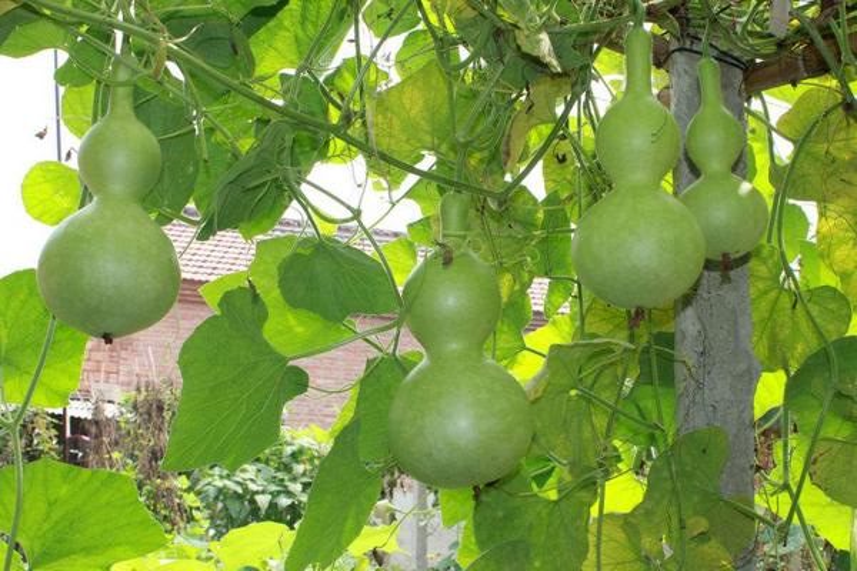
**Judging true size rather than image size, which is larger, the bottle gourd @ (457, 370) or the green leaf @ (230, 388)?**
The bottle gourd.

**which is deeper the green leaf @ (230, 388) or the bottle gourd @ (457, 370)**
The green leaf.

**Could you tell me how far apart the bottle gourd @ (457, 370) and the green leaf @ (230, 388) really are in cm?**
37 centimeters.

